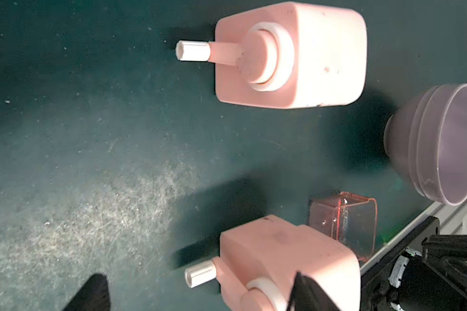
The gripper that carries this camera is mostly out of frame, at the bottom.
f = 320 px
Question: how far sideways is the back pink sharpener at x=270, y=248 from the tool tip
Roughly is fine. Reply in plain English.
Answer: Centering the tool tip on the back pink sharpener at x=270, y=248 calls for a sideways translation of 2 inches right.

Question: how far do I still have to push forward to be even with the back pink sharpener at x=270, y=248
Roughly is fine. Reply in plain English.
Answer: The gripper's remaining advance to be level with the back pink sharpener at x=270, y=248 is 4 inches.

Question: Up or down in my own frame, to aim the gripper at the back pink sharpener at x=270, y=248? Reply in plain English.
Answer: For pointing at the back pink sharpener at x=270, y=248, the required vertical shift in the gripper frame is down.

